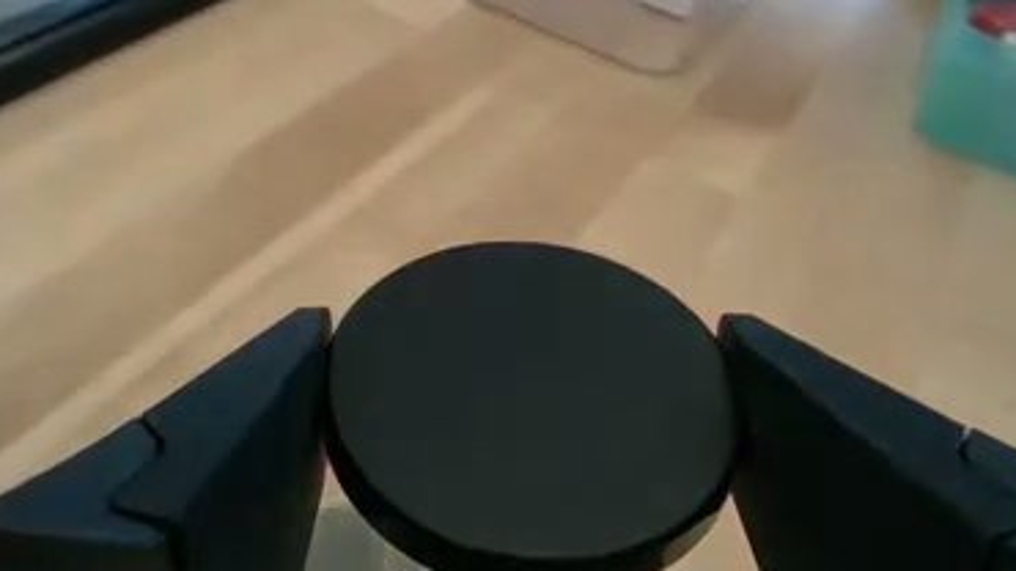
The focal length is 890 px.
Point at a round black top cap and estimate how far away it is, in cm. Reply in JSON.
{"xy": [528, 437], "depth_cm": 9.0}
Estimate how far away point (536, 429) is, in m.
0.09
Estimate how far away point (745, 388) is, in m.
0.09
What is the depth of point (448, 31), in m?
0.50
